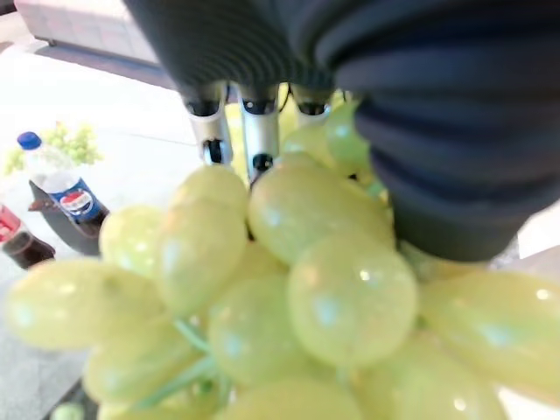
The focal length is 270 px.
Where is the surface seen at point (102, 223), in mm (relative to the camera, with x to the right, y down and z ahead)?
(-380, -4, 565)

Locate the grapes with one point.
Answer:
(293,290)

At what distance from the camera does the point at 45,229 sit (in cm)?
57.7

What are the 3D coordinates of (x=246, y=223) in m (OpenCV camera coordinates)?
(-0.011, -0.001, 0.073)

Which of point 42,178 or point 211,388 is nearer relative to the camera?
point 211,388

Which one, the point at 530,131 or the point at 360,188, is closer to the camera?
the point at 530,131

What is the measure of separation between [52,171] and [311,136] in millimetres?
533

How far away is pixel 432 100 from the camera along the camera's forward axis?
0.155 feet

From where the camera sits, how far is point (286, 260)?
6.7 centimetres

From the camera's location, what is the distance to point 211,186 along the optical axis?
7.1 cm

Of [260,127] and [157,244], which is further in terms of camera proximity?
[260,127]

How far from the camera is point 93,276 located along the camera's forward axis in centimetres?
6.5

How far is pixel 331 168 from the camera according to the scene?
0.091 m

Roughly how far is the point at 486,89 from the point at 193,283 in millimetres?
66

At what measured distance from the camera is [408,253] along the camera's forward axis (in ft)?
0.218

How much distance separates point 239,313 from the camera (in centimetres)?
5.8

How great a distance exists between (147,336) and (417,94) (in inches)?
2.95

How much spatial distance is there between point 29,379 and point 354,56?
608 mm
